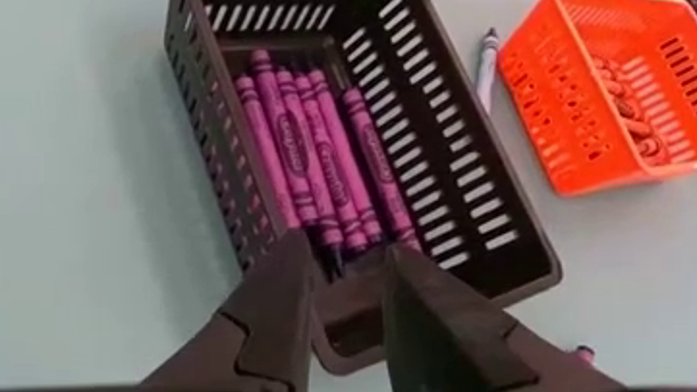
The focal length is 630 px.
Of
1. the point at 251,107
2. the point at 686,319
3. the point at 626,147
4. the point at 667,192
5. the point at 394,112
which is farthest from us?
the point at 667,192

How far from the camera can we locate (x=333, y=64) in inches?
11.13

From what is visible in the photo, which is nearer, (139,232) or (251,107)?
(139,232)

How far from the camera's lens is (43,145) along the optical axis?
0.650 feet

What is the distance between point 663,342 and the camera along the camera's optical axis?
0.34 m

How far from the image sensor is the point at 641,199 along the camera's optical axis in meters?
0.39

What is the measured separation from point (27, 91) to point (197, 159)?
0.207 feet

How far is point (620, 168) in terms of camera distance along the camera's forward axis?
31.0 centimetres

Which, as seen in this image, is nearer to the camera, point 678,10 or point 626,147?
point 626,147

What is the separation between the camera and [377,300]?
0.24 meters

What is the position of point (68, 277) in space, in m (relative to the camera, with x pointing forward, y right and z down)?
(0.187, -0.086, 0.025)

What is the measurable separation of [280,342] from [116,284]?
14.2 centimetres

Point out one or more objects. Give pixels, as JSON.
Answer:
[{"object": "black mesh bin", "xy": [358, 130]}]

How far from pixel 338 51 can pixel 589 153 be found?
5.41 inches

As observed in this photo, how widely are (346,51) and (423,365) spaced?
0.22m

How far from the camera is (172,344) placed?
0.20 m

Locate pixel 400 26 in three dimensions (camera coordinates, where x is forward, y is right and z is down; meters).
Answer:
(0.263, 0.021, -0.072)

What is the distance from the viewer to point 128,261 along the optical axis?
19.9 centimetres
